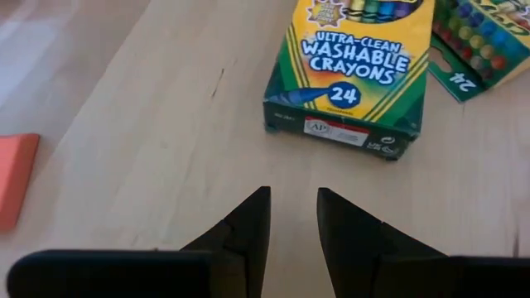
If this photo were placed immediately to the right of another photo, would the orange eraser be closer to the join than to this photo's outer edge?
Yes.
Is the orange eraser lost if only the right half of the frame is kept?
Yes.
